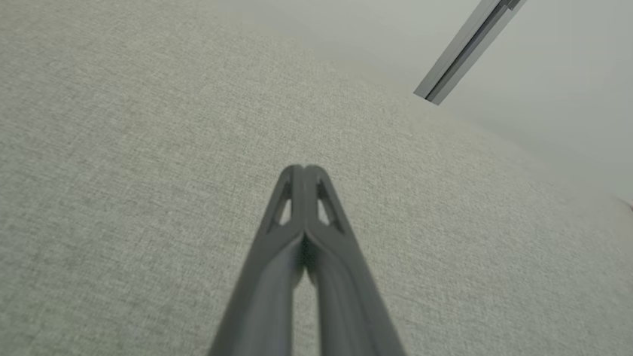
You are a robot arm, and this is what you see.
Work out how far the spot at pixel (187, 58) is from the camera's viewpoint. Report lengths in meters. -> 0.276 m
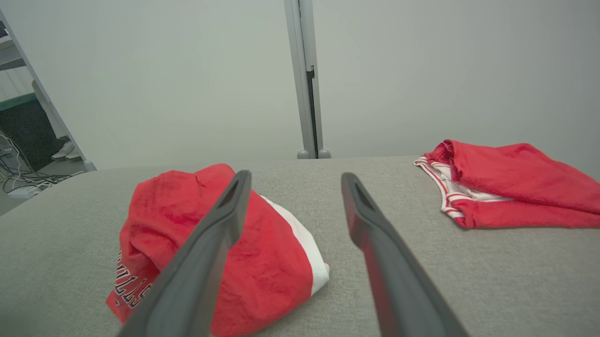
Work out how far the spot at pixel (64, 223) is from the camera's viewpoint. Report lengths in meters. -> 0.358 m
